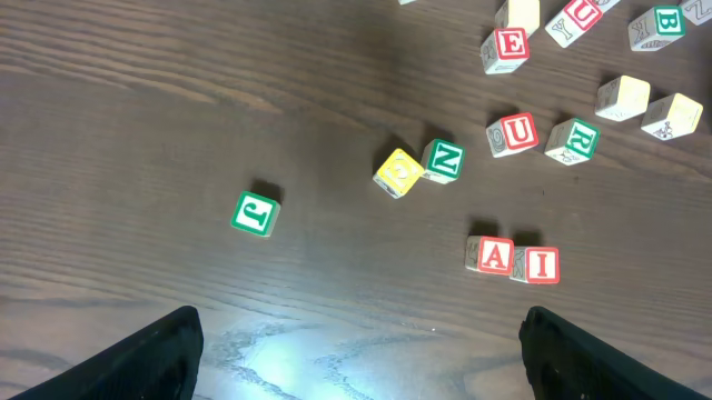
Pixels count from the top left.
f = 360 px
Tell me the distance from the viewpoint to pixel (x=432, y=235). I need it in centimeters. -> 33.3 centimeters
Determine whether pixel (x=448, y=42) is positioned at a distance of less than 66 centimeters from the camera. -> yes
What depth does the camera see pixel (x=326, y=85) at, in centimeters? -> 33.7 centimeters
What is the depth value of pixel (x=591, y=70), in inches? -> 14.3 inches
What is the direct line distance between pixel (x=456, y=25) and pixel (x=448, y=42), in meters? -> 0.021 meters
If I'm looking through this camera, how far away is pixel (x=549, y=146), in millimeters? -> 346 millimeters
